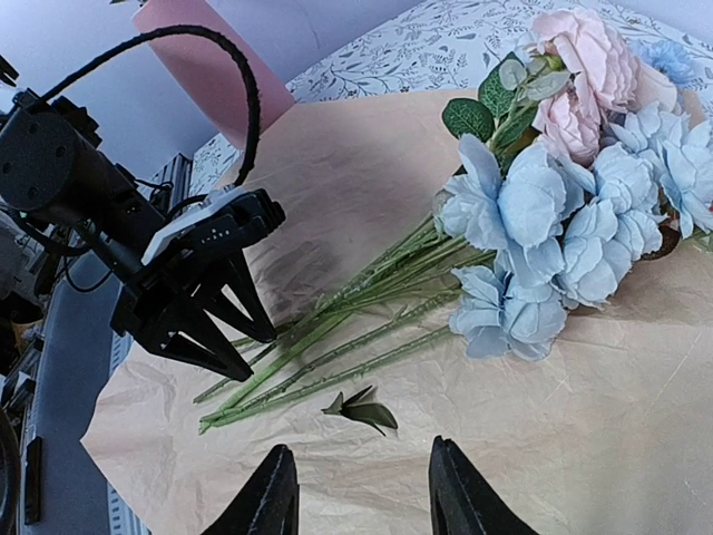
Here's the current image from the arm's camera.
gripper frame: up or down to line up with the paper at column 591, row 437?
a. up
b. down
b.
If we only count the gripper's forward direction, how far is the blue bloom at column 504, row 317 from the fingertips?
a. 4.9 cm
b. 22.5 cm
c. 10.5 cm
c.
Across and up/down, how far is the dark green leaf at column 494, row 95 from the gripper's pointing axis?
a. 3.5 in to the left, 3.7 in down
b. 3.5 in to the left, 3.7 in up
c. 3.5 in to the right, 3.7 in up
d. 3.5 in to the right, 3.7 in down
c.
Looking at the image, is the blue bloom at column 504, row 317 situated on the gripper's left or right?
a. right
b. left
a.
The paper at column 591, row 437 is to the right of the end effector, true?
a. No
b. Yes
b.
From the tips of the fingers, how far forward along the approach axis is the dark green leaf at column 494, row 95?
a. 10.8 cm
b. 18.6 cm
b.
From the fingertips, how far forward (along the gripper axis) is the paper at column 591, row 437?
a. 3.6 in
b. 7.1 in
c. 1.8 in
c.
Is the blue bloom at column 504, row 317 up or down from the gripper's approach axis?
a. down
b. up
a.
